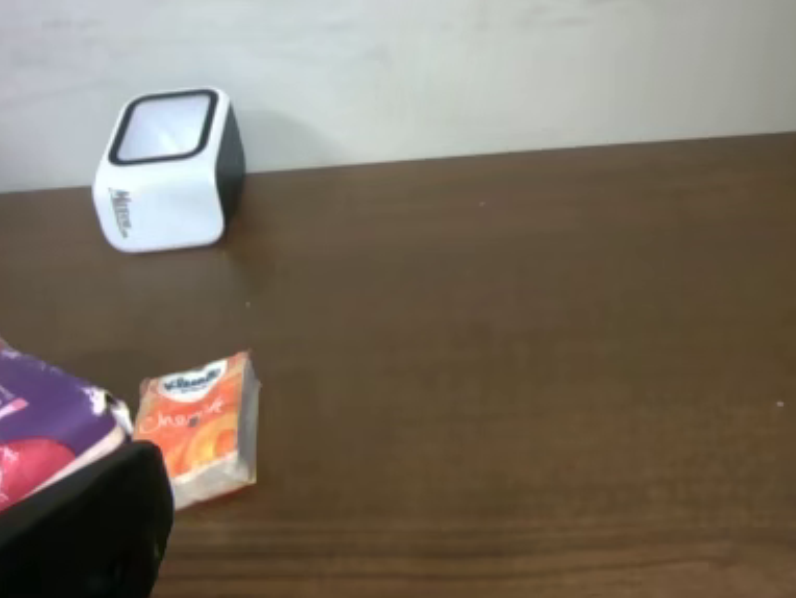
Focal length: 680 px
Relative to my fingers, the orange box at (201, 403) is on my left.
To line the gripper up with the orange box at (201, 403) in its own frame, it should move 15 centimeters left and 14 centimeters down.
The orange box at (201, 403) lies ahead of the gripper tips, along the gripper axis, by 19 centimeters.
